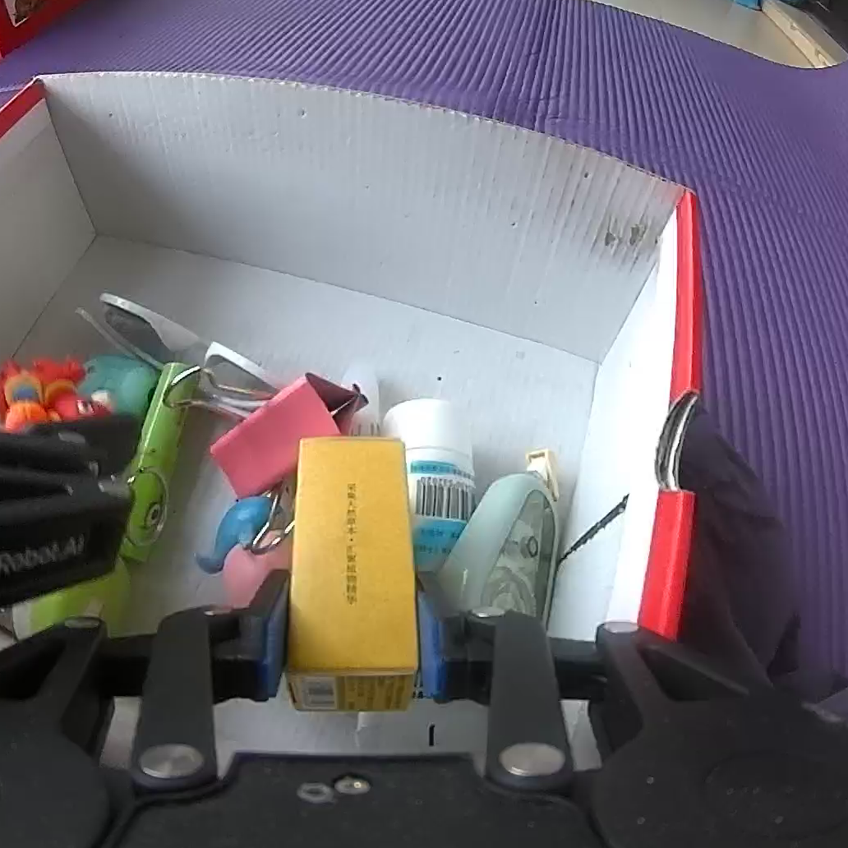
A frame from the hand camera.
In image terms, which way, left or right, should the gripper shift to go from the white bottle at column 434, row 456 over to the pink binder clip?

left

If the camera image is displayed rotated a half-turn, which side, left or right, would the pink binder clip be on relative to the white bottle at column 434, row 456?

right

